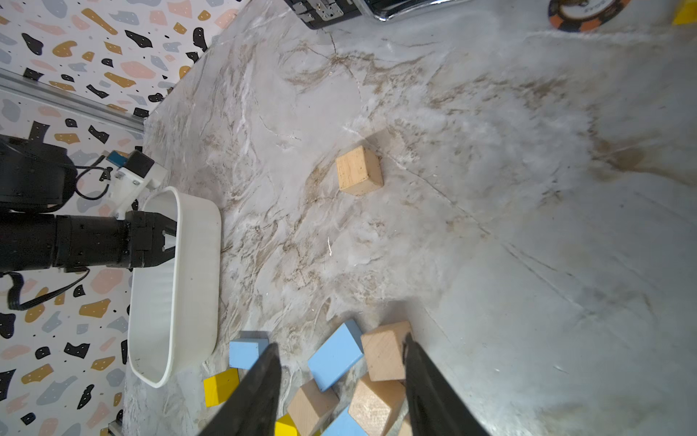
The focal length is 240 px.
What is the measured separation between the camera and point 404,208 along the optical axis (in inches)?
8.27

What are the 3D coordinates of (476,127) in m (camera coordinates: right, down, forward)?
(0.100, -0.062, 0.184)

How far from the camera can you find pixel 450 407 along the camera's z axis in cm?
6.4

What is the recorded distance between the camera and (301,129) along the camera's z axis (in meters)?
0.297

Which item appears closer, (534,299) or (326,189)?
(534,299)

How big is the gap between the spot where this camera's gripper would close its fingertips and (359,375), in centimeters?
14.8

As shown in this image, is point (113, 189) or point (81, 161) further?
point (81, 161)

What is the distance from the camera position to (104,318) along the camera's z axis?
0.608 metres

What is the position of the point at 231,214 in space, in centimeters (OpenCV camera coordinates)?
(-16.8, -0.2, 36.7)

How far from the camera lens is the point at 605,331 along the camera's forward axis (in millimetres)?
134

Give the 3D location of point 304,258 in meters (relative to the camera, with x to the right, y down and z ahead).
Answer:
(-0.043, 0.044, 0.271)

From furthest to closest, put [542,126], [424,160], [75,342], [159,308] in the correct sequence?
1. [75,342]
2. [159,308]
3. [424,160]
4. [542,126]

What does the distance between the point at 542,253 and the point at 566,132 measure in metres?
0.072

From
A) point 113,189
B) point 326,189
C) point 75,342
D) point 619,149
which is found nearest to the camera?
point 619,149

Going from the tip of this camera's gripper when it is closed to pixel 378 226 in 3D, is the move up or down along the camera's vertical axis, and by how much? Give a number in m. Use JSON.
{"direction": "up", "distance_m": 0.042}

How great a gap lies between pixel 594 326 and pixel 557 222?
0.056 metres

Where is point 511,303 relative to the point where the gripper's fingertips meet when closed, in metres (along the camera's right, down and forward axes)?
(0.110, 0.002, 0.065)

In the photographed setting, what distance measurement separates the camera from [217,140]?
0.417m

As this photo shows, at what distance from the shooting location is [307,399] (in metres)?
0.211

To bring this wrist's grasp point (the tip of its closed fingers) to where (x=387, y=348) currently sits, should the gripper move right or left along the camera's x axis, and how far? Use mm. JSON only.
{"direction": "right", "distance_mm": 31}

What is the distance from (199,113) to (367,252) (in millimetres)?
445

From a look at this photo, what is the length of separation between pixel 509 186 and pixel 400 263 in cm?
9.5

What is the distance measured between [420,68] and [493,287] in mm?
177

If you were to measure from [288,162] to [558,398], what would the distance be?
0.299 m

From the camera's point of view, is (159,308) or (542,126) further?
(159,308)

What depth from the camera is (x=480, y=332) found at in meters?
0.168

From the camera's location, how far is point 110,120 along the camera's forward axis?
67.1 cm
